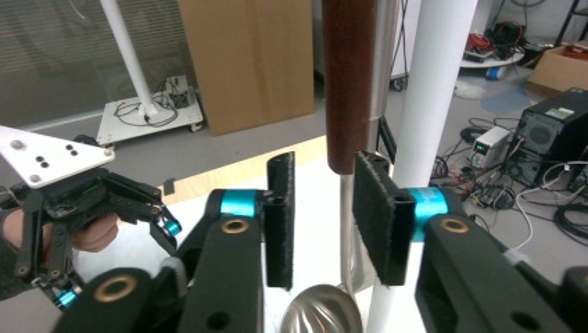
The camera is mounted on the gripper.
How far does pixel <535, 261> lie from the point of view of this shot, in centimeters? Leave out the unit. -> 115.9
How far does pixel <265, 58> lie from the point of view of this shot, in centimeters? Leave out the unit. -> 183.0
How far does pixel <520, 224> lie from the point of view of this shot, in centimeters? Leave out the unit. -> 129.2
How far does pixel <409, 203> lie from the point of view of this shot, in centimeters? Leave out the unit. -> 7.2
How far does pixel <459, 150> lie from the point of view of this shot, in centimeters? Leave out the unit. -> 173.7
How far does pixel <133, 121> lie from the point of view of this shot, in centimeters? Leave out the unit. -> 205.8
